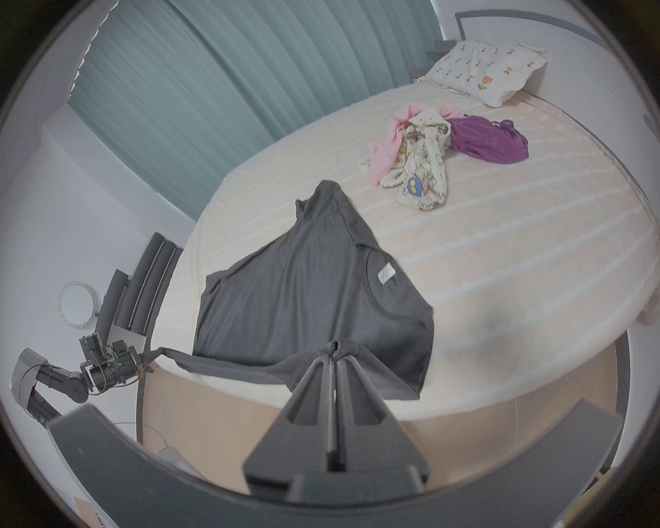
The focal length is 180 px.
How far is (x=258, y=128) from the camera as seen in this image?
4.244 ft

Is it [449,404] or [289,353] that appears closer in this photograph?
[449,404]

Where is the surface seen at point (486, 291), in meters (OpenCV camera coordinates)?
(0.235, 0.040, 0.211)

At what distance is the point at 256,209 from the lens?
25.53 inches

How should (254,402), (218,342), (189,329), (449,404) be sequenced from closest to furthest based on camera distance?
(449,404) → (254,402) → (218,342) → (189,329)

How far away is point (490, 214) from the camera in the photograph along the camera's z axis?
25.7cm

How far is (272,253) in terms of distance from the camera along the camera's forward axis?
1.507 feet

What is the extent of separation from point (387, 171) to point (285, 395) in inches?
19.88

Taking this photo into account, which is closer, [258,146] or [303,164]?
[303,164]

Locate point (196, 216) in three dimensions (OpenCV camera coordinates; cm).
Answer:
(-200.5, -72.2, 225.7)

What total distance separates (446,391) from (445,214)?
29.9cm

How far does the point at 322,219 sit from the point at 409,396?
396mm

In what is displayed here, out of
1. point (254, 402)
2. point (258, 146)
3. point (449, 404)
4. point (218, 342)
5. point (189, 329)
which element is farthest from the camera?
point (258, 146)

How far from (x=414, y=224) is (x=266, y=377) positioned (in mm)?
403

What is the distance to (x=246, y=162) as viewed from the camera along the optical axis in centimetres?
122.9

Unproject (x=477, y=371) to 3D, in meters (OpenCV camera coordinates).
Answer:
(0.196, 0.141, 0.171)

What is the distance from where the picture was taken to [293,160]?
2.459 feet

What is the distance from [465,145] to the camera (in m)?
0.320

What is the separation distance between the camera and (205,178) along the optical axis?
5.694 feet

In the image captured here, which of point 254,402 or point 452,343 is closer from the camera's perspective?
point 452,343

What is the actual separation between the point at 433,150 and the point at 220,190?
4.512ft

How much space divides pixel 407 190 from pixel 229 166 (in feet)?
6.589

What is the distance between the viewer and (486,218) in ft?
0.844
